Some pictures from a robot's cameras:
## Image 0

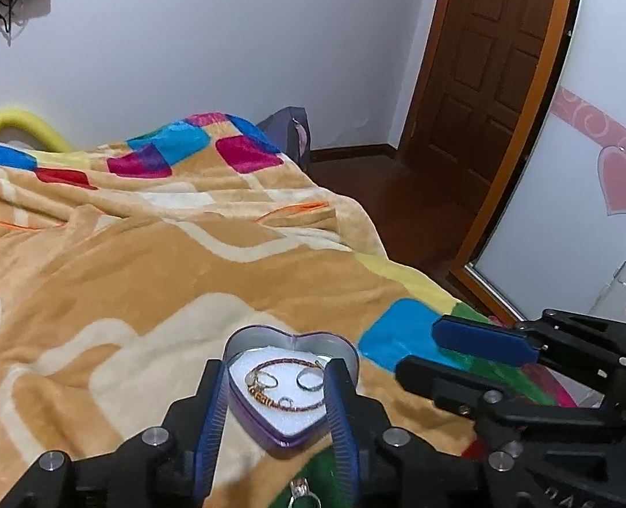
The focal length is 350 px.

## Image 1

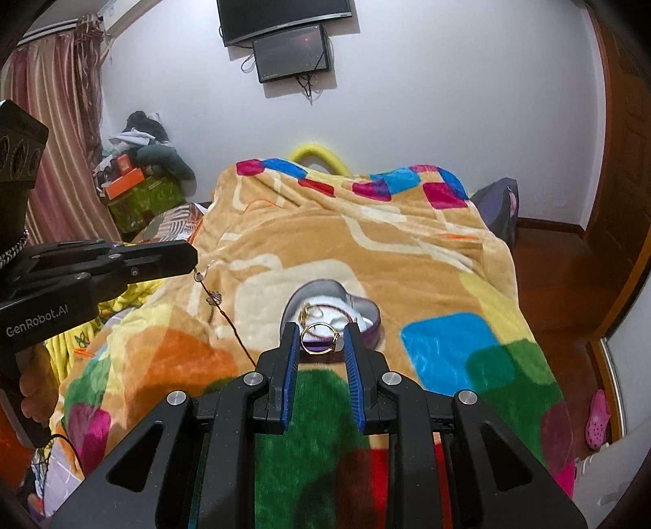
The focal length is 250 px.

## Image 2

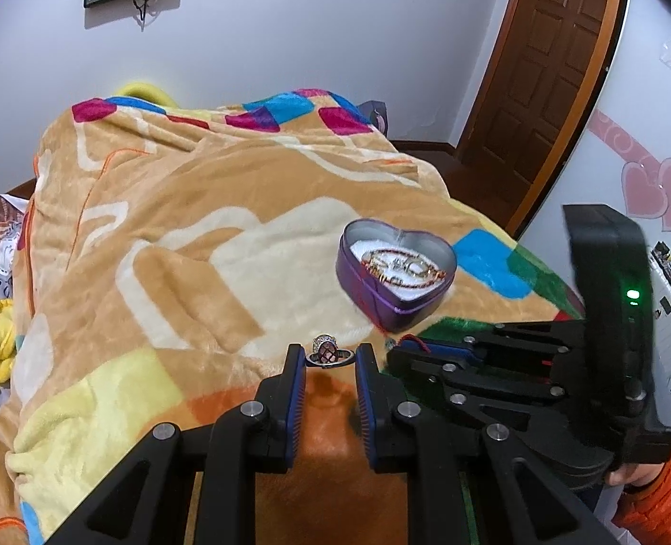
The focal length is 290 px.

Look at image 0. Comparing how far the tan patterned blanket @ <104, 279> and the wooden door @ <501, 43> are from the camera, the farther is the wooden door.
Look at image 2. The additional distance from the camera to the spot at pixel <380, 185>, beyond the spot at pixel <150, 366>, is 22.5 centimeters.
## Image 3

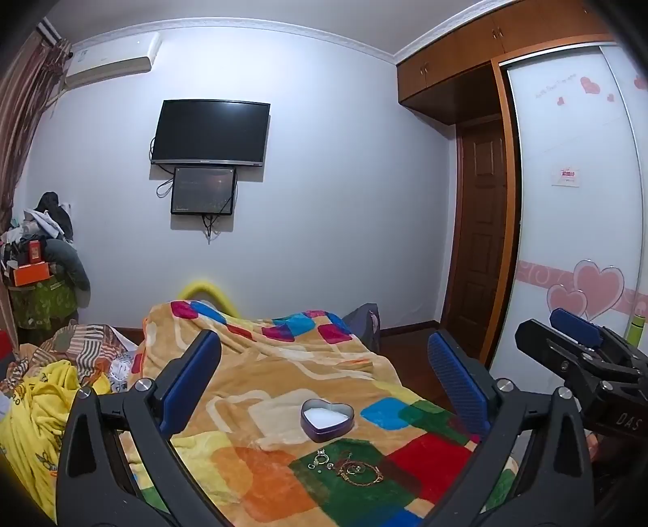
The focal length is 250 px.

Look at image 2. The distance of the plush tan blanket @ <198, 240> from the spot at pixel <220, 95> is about 123.4 centimeters.
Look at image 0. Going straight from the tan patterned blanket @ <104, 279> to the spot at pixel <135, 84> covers 117.6 centimeters.
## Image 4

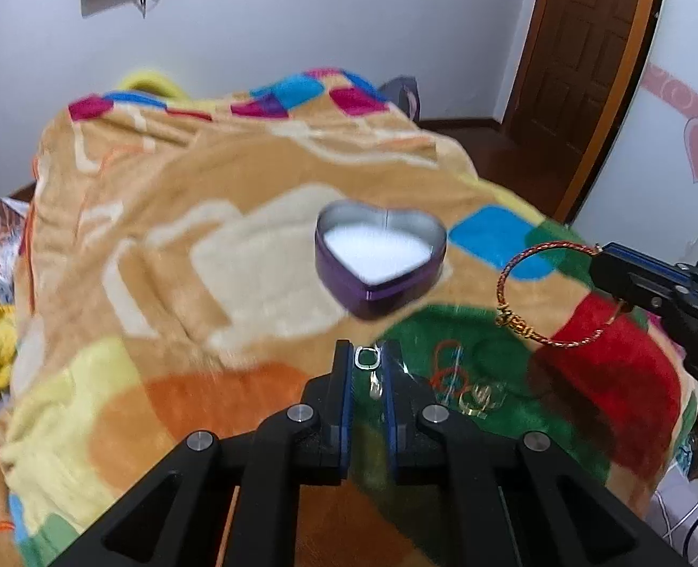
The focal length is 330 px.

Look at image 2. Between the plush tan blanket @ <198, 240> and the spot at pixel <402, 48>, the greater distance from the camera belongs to the spot at pixel <402, 48>.
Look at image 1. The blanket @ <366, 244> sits 36.5 centimeters from the camera.
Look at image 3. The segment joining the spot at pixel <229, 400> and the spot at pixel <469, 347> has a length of 211.9 centimeters.
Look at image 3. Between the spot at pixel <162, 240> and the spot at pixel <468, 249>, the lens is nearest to the spot at pixel <162, 240>.
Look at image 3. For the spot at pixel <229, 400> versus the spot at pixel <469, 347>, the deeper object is the spot at pixel <469, 347>.
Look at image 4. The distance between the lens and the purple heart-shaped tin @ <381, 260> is 23.9 centimeters.
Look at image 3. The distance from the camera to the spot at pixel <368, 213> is 184.2 centimeters.
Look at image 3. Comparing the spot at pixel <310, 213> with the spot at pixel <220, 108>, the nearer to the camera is the spot at pixel <220, 108>.
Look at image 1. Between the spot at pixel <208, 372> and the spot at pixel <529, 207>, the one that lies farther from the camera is the spot at pixel <529, 207>.
